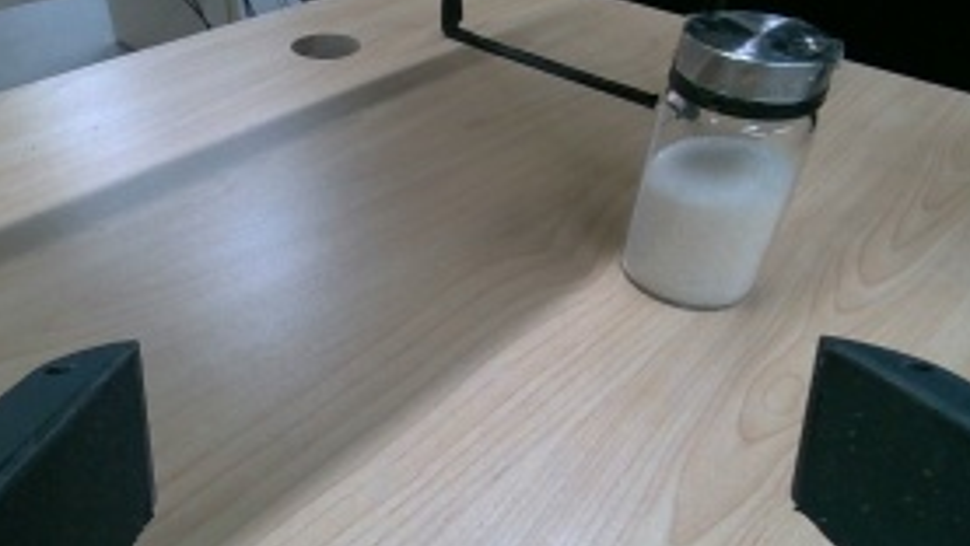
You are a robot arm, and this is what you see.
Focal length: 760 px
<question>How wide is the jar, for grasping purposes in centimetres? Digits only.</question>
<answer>5.8</answer>
